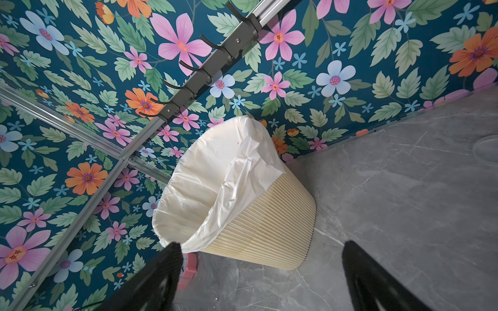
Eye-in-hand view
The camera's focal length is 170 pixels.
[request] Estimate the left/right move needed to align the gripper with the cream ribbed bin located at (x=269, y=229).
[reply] About 21 mm to the right.
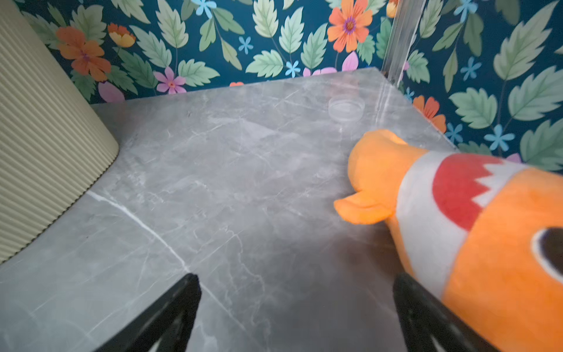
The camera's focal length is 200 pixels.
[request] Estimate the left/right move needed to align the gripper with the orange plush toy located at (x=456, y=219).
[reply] About 88 mm to the right.
